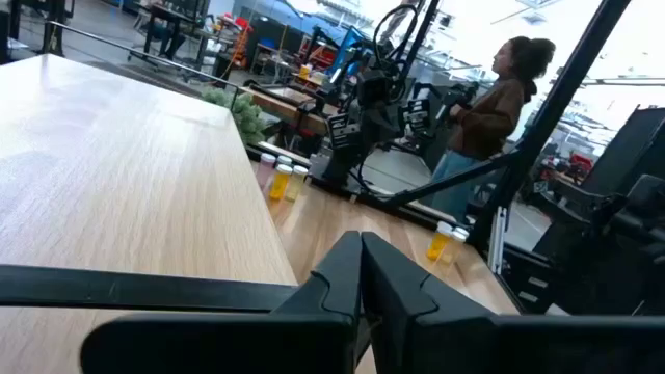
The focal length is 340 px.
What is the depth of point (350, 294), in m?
0.065
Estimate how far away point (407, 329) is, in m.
0.060
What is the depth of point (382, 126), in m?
0.630
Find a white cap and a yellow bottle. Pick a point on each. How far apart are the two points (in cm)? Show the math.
White cap: at (444, 228), depth ≈ 62.9 cm
Yellow bottle: at (285, 170), depth ≈ 59.2 cm
Gap in the image plane ≈ 31.0 cm
Depth gap = 62.9 - 59.2 = 3.7 cm
Straight-line distance = sqrt(gap in the image plane^2 + depth gap^2) = sqrt(31.0^2 + 3.7^2) = 31.2 cm
